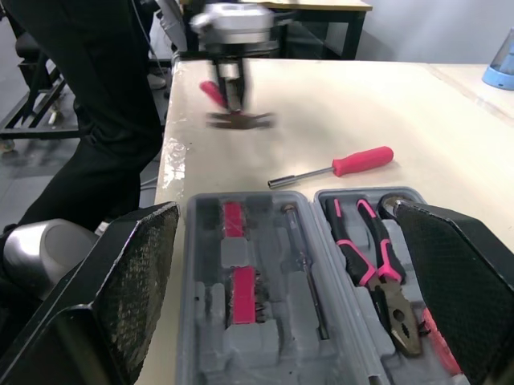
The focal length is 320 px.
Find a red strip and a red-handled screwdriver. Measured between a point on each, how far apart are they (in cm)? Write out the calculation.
Red strip: at (243, 314), depth ≈ 22.7 cm
Red-handled screwdriver: at (373, 158), depth ≈ 38.7 cm
Offset in the image plane ≈ 20.1 cm
Depth offset = 38.7 - 22.7 = 16.0 cm
Distance = √(offset in the image plane² + depth offset²) = √(20.1² + 16.0²) = 25.7 cm
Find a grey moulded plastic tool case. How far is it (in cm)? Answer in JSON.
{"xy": [281, 349], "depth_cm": 21.7}
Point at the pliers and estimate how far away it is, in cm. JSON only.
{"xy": [382, 281], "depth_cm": 25.5}
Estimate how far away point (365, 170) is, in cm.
39.3
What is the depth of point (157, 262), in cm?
8.0
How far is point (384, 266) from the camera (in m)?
0.257
